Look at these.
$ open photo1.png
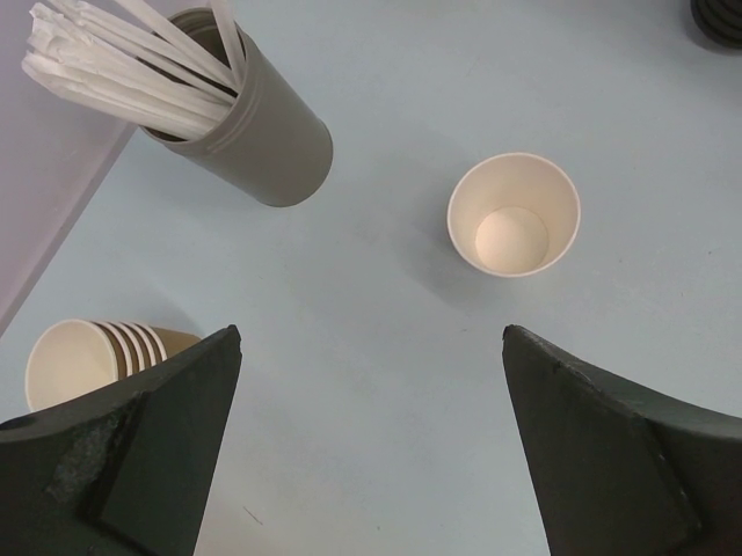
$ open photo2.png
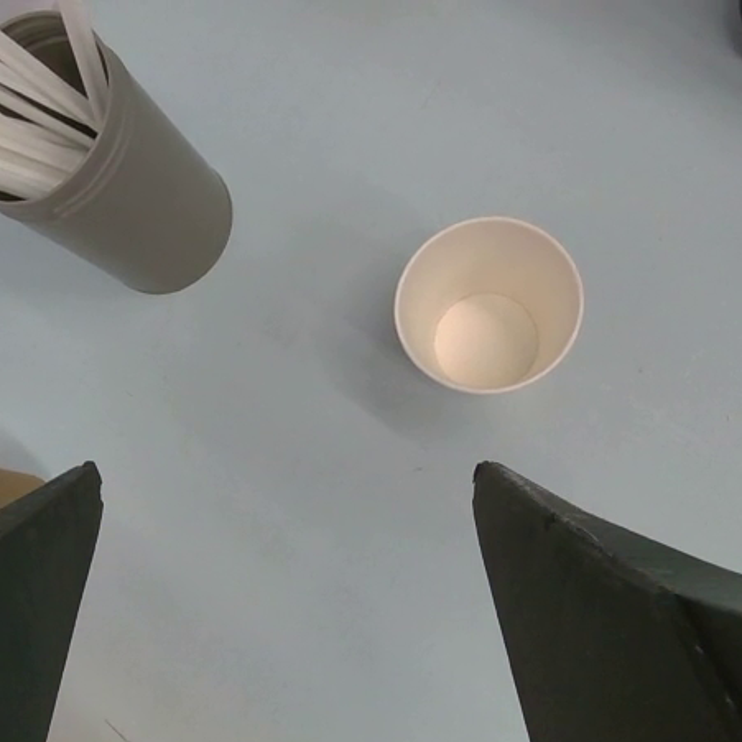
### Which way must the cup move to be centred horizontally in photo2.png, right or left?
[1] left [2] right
1

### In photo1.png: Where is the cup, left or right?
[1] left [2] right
2

